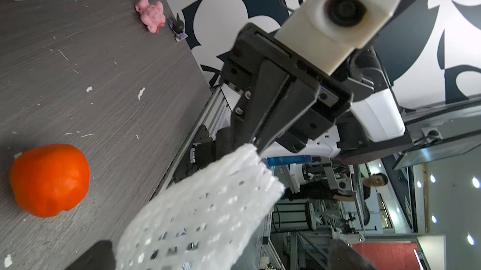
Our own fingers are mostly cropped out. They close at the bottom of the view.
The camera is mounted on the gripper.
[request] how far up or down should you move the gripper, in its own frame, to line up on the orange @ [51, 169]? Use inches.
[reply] Down by 2.0in
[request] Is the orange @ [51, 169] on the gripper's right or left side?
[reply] Left
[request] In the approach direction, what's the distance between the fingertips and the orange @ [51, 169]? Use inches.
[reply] 4.9in
